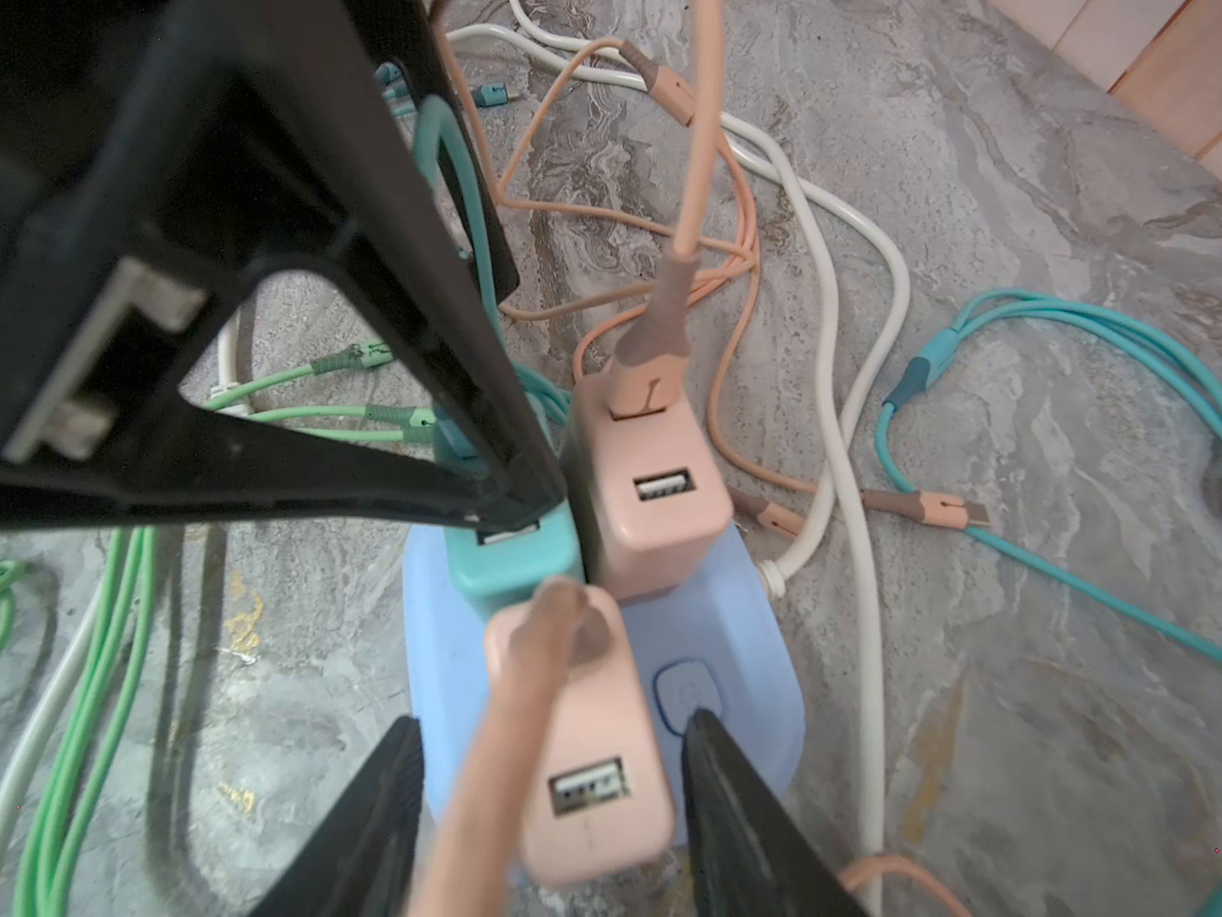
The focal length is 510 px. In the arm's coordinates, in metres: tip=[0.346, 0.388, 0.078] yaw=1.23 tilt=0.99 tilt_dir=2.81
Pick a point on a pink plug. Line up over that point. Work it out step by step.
Pink plug: at (583, 763)
Spot straight below the gripper: (536, 739)
Gap right in the picture ~ 0.009 m
Gap up in the picture ~ -0.003 m
Picture right, in the arm's axes = (cos(yaw), sin(yaw)) = (cos(1.23), sin(1.23)) = (0.334, 0.942)
Picture up, in the arm's axes = (-sin(yaw), cos(yaw)) = (-0.942, 0.334)
Move = gap right * picture right + gap up * picture up = 0.009 * (0.334, 0.942) + (-0.003) * (-0.942, 0.334) = (0.006, 0.007) m
Target = tip + move = (0.346, 0.388) + (0.006, 0.007) = (0.352, 0.395) m
Length of the move = sqrt(0.006**2 + 0.007**2) = 0.009 m
Lined up already (within 0.02 m)? 0.009 < 0.02, so yes
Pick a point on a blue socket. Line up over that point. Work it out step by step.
Blue socket: at (741, 627)
Spot straight below the gripper: (536, 739)
Gap right in the picture ~ 0.052 m
Gap up in the picture ~ 0.024 m
Picture right, in the arm's axes = (cos(yaw), sin(yaw)) = (cos(1.23), sin(1.23)) = (0.334, 0.942)
Picture up, in the arm's axes = (-sin(yaw), cos(yaw)) = (-0.942, 0.334)
Move = gap right * picture right + gap up * picture up = 0.052 * (0.334, 0.942) + 0.024 * (-0.942, 0.334) = (-0.005, 0.057) m
Target = tip + move = (0.346, 0.388) + (-0.005, 0.057) = (0.341, 0.445) m
Length of the move = sqrt((-0.005)**2 + 0.057**2) = 0.057 m
Lined up already (within 0.02 m)? 0.057 >= 0.02, so no
